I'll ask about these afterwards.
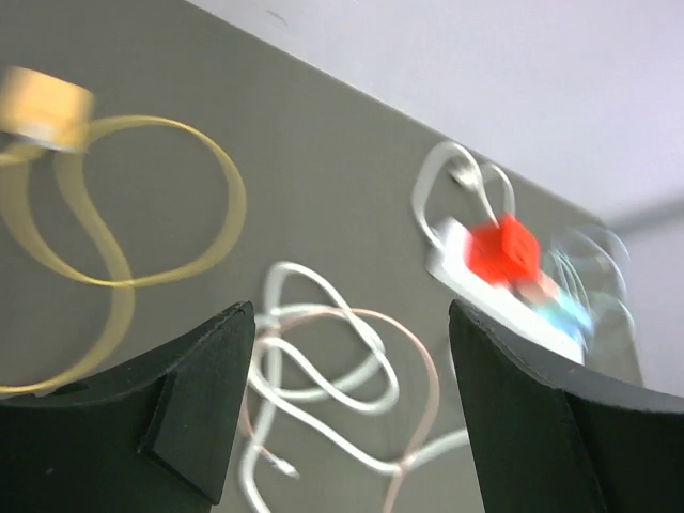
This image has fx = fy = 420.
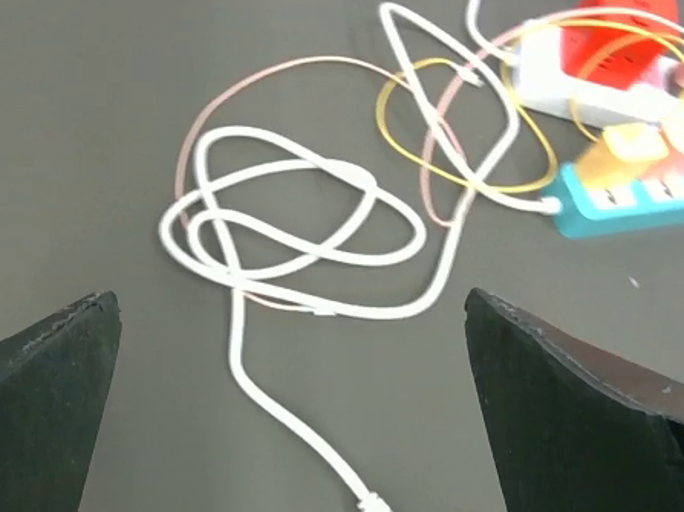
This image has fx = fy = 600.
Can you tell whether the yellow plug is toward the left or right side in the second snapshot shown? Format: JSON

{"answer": "right"}

